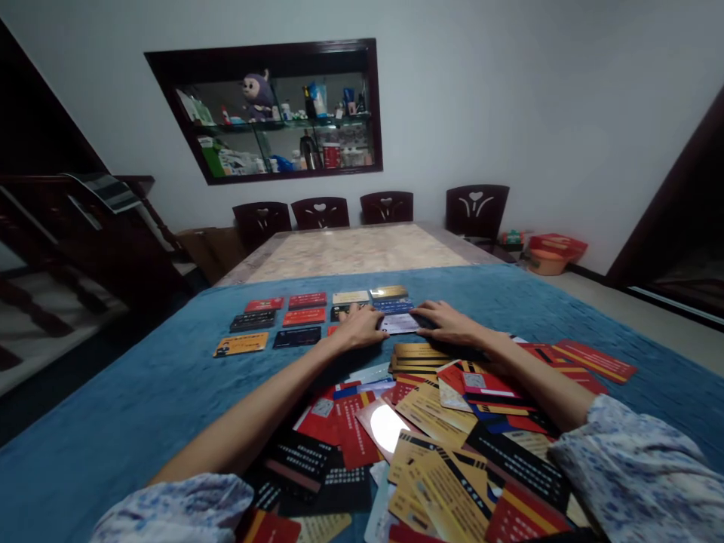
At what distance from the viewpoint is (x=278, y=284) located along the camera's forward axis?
70.1 cm

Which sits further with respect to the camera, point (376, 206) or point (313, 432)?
point (376, 206)

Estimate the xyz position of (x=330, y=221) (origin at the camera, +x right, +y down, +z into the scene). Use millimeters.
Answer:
(-248, -519, 1867)

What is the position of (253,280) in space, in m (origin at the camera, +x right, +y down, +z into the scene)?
(-0.355, 0.039, 0.769)

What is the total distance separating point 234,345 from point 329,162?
175.9 cm

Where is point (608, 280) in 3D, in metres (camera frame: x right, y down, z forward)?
(1.897, 0.094, 1.832)

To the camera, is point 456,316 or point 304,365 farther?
point 456,316

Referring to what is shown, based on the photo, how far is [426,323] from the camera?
0.45 metres

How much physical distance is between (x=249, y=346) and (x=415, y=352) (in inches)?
11.79

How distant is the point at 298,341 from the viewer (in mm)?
437

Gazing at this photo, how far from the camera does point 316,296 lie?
577 mm

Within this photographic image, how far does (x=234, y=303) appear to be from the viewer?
60.2cm

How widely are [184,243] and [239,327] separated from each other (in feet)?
6.78

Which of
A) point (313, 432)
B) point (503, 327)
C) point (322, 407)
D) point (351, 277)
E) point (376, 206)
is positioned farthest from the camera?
point (376, 206)

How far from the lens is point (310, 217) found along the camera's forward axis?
6.033 feet

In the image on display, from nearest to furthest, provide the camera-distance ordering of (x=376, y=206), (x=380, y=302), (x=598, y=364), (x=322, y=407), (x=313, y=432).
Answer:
(x=313, y=432), (x=322, y=407), (x=598, y=364), (x=380, y=302), (x=376, y=206)

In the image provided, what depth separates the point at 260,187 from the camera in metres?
1.85

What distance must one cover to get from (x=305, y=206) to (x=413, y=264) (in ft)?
4.46

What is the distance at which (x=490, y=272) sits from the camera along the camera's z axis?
0.67m

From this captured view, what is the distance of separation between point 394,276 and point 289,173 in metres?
1.68

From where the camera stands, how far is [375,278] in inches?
26.85

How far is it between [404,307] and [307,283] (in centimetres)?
30.8
